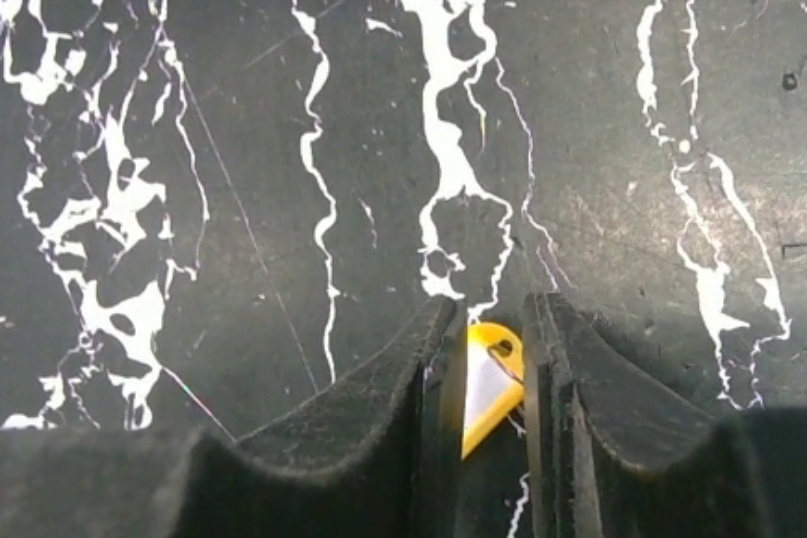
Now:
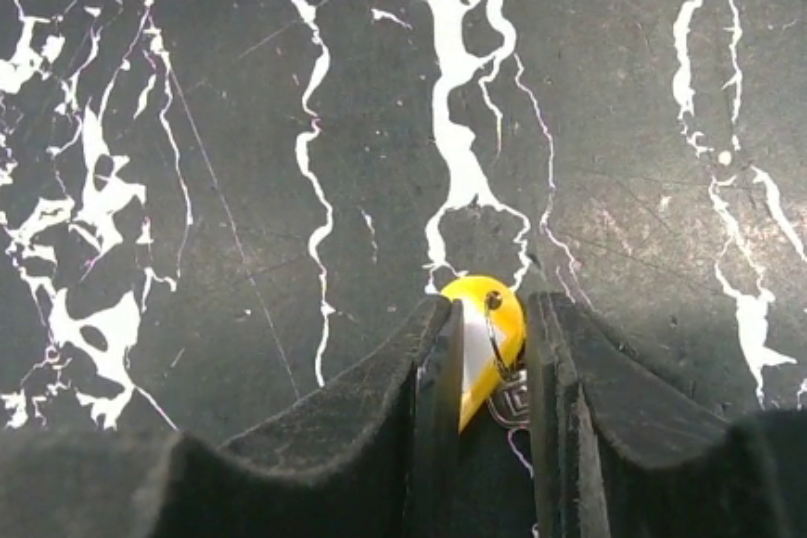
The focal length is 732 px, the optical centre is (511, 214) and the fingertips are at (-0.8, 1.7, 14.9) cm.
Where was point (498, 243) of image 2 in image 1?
[484, 228]
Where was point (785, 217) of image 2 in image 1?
[738, 198]
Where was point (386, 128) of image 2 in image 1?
[382, 128]
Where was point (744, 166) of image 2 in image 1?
[702, 153]
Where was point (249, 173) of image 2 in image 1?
[259, 171]
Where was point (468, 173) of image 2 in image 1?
[456, 166]
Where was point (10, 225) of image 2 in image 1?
[42, 224]
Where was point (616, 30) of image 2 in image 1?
[586, 34]
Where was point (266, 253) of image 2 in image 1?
[276, 243]
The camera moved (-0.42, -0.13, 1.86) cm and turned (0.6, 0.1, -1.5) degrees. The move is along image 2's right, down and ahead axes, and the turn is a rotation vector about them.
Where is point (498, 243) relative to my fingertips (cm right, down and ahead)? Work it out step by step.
In image 1: (484, 228)
Lens distortion: small
Without the rotation = (484, 228) rotated by (-0.6, -0.1, 1.5) degrees = (482, 235)
Disparity in x = 482 − 498 = -16 px
Pixels from centre = 482 − 511 = -29 px
Depth = (focal length × move right − pixels from centre × move ahead) ÷ disparity = (732 × (-0.42) − (-29) × 1.86) ÷ (-16) = (-307.44 − (-53.94)) ÷ (-16) = -253.5 ÷ (-16) = 15.8 cm
Right of the camera = (x − centre x) × depth ÷ focal length = (498 − 511) × 15.8 ÷ 732 = -0.3 cm
Down from the camera = (y − centre y) × depth ÷ focal length = (243 − 214) × 15.8 ÷ 732 = 0.6 cm
From the fingertips = (right, down, depth) − fingertips = (-0.3, 0.6, 15.8) − (-0.8, 1.7, 14.9) = (0.5, -1.1, 0.9) cm
Would the fingertips close on that exact spot? maybe
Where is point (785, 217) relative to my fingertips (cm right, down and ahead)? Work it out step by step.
In image 1: (738, 198)
Lens distortion: small
Without the rotation = (738, 198) rotated by (-0.6, -0.1, 1.5) degrees = (737, 212)
Disparity in x = 737 − 785 = -48 px
Pixels from centre = 737 − 511 = 226 px
Depth = (focal length × move right − pixels from centre × move ahead) ÷ disparity = (732 × (-0.42) − 226 × 1.86) ÷ (-48) = (-307.44 − 420.36) ÷ (-48) = -727.8 ÷ (-48) = 15.2 cm
Right of the camera = (x − centre x) × depth ÷ focal length = (785 − 511) × 15.2 ÷ 732 = 5.7 cm
Down from the camera = (y − centre y) × depth ÷ focal length = (217 − 214) × 15.2 ÷ 732 = 0.1 cm
From the fingertips = (right, down, depth) − fingertips = (5.7, 0.1, 15.2) − (-0.8, 1.7, 14.9) = (6.5, -1.6, 0.3) cm
Would the fingertips close on that exact spot? no
